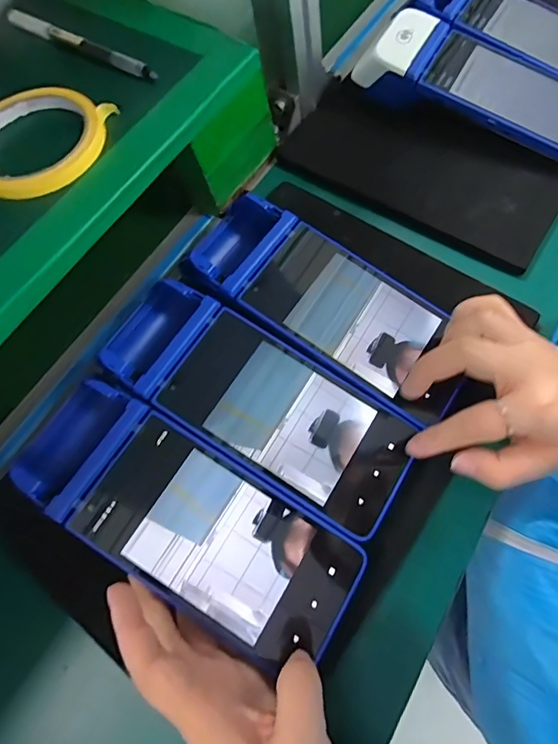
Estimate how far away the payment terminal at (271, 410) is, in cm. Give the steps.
Edge pixels: (126, 320), (392, 492)
Real size across the line of sight ≈ 21.3 cm
Size in the image = √((392 − 126)² + (492 − 320)²) = 317 px
Focal length ≈ 460 px
Distance = focal length × real size / size in the image = 460 × 21.3 / 317 = 30.9 cm
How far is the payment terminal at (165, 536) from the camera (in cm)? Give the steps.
Edge pixels: (44, 427), (336, 624)
Real size across the line of sight ≈ 21.7 cm
Size in the image = √((336 − 44)² + (624 − 427)²) = 352 px
Distance = focal length × real size / size in the image = 460 × 21.7 / 352 = 28.4 cm
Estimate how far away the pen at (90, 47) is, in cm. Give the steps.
Edge pixels: (7, 15), (158, 78)
Real size across the line of sight ≈ 12.4 cm
Size in the image = √((158 − 7)² + (78 − 15)²) = 164 px
Distance = focal length × real size / size in the image = 460 × 12.4 / 164 = 34.8 cm
